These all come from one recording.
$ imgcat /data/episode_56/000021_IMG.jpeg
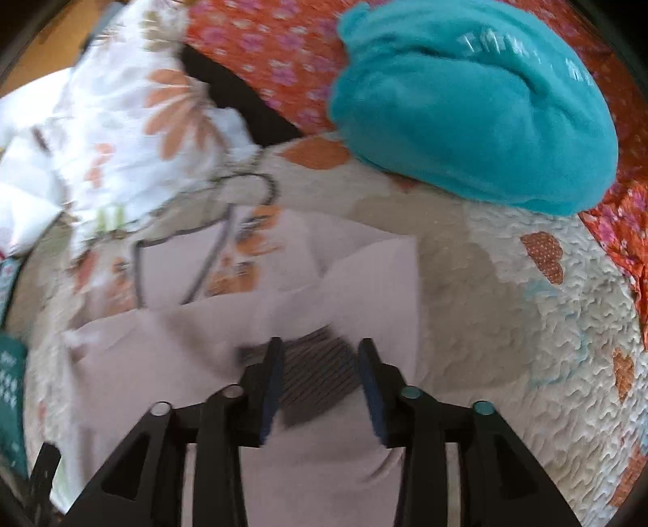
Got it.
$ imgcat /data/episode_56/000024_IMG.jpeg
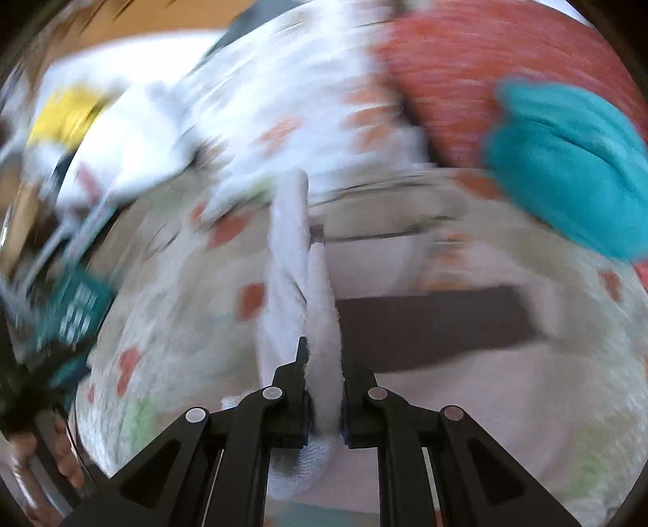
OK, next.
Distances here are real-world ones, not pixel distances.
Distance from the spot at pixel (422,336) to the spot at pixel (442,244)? 4.9 inches
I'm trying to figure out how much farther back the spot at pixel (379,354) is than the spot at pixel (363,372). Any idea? 5.4 inches
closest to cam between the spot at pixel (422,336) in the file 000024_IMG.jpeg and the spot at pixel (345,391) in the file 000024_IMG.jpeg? the spot at pixel (345,391) in the file 000024_IMG.jpeg
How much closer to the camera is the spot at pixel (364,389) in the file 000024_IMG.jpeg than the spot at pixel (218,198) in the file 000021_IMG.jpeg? 8.1 inches
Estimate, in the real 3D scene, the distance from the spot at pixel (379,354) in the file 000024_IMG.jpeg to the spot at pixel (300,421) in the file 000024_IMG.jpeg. 6.8 inches
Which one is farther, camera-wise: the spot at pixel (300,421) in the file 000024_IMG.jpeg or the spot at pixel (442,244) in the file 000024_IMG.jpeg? the spot at pixel (442,244) in the file 000024_IMG.jpeg
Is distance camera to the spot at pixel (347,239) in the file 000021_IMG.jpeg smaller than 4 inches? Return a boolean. false
